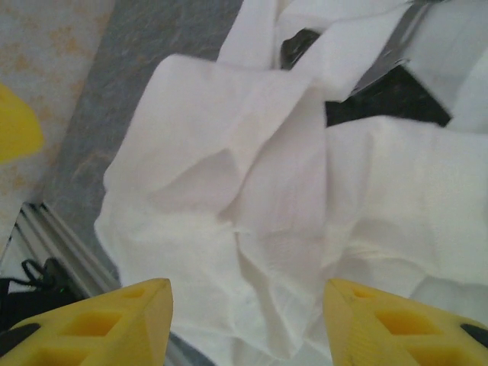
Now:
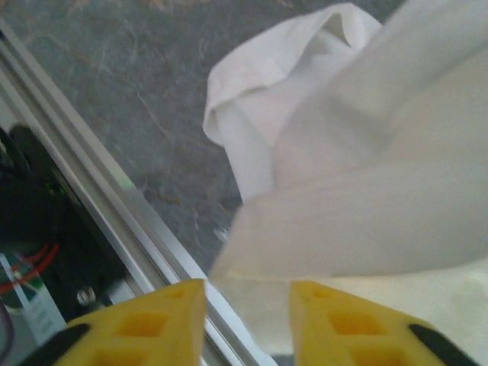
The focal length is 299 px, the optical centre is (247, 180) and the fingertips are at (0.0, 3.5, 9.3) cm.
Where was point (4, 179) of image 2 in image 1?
[36, 292]
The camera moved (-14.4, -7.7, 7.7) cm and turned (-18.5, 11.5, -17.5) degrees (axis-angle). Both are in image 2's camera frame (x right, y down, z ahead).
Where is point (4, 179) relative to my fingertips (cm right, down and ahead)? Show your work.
Match in image 1: (36, 292)
Lens distortion: small
With the camera's turn undone = (36, 292) rotated by (18.5, -11.5, 17.5) degrees = (-73, 115)
Parallax in x = -73 - 4 = -77 px
Pixels from centre = -73 - 247 = -320 px
Depth = (focal length × move right - pixels from centre × move ahead) / parallax = (299 × (-14.4) - (-320) × 7.7) / (-77) = (-4305.6 - (-2464)) / (-77) = -1841.6 / (-77) = 23.9 cm
Right of the camera ≈ -19.6 cm
Down from the camera ≈ -0.1 cm
Offset = (right, down, depth) - fingertips = (-19.6, -0.1, 23.9) - (0.0, 3.5, 9.3) = (-19.6, -3.6, 14.6) cm
Between the fingers? no
